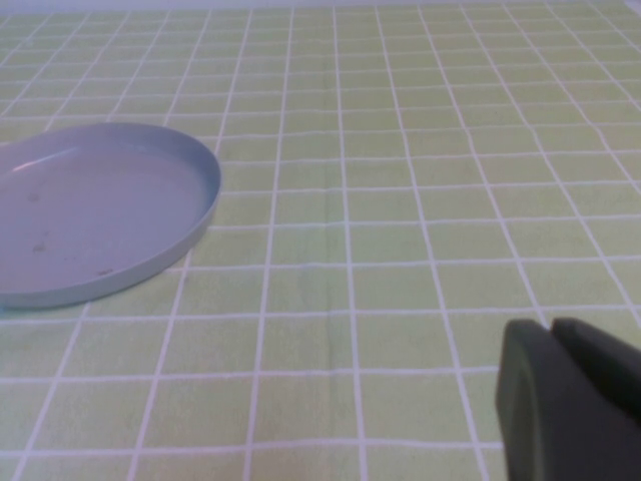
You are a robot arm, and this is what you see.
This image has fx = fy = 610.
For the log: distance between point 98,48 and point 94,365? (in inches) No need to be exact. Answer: It's about 18 in.
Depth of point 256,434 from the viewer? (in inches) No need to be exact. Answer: The camera is 11 in from point 256,434.
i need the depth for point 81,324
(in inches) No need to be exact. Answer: Roughly 14 in.
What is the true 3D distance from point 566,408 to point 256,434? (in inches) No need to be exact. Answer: Close to 9 in.
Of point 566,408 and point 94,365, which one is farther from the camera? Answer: My answer is point 94,365.
